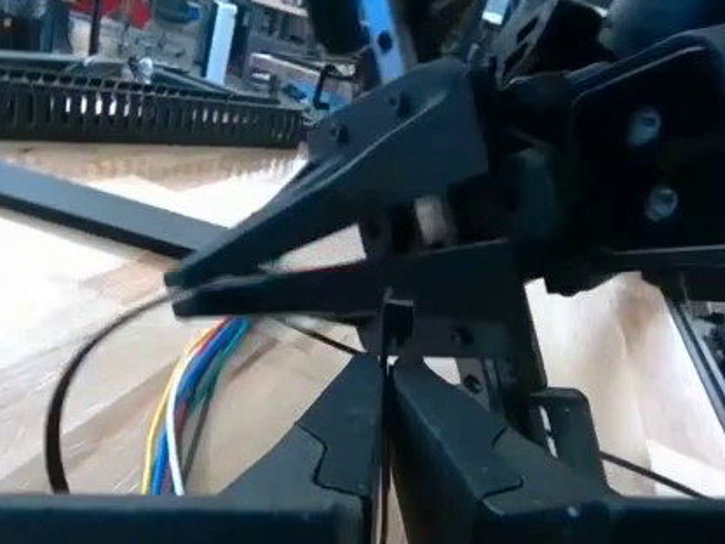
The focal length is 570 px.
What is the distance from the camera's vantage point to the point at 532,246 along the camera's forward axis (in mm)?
158

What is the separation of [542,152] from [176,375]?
0.168 meters

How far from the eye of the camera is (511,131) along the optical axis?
0.154 metres

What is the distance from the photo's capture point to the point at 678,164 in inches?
5.27

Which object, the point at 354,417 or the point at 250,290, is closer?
the point at 354,417

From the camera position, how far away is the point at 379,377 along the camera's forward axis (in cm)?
9.3

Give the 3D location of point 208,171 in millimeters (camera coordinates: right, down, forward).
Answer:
(-141, -91, 507)

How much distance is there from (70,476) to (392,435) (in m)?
0.136

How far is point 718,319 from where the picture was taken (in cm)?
64.4

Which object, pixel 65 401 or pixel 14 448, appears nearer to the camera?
pixel 14 448

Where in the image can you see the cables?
(190, 384)

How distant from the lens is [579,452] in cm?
15.0

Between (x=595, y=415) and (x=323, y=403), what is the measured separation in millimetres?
281

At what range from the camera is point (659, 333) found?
1.577 feet

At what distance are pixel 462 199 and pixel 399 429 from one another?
90 mm

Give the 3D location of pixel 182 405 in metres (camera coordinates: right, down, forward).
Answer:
(-0.072, 0.053, 0.219)

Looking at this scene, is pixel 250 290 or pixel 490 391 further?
pixel 490 391

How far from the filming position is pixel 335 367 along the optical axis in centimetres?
28.4
